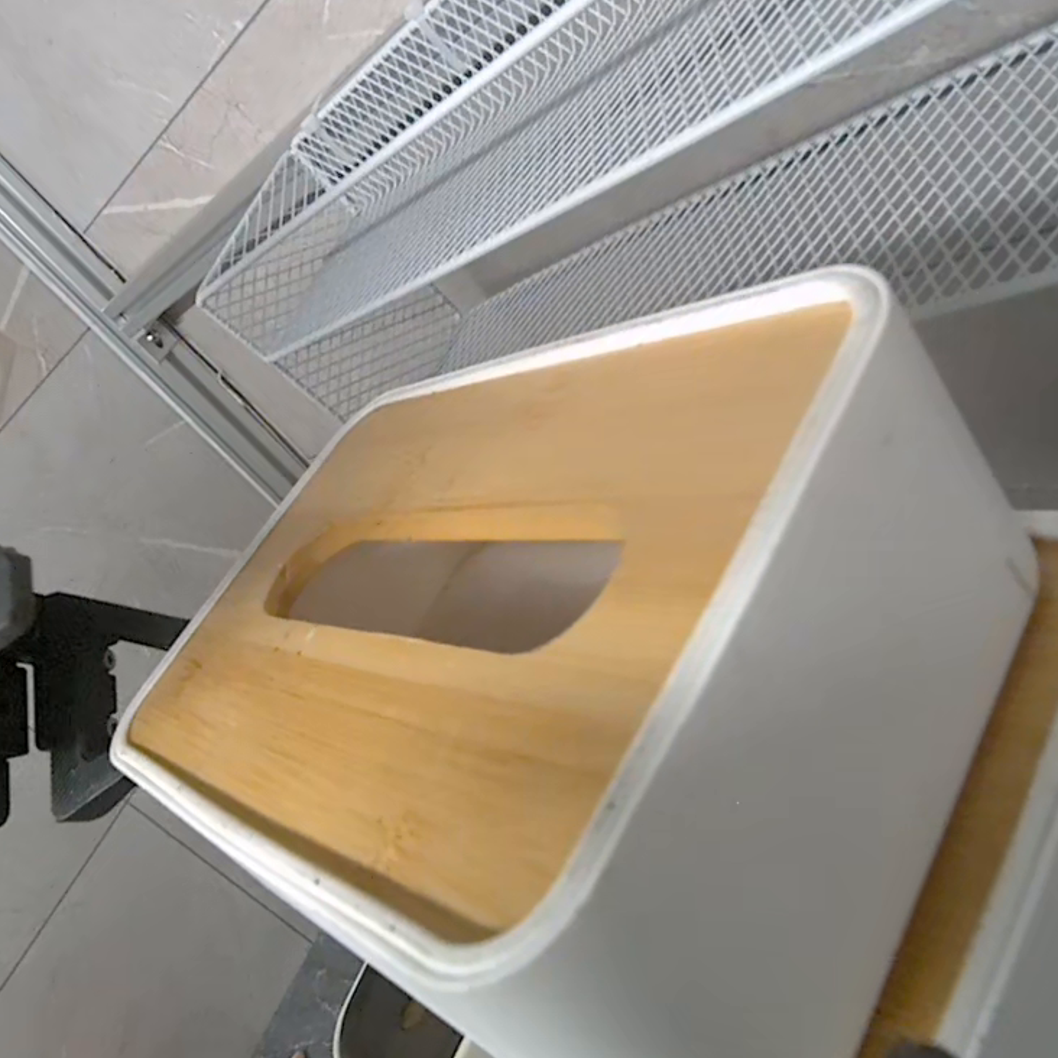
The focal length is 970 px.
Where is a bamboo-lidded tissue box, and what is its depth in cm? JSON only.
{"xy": [567, 706], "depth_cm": 13.8}
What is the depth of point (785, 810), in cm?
12.6
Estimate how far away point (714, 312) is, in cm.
17.8
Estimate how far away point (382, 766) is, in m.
0.157
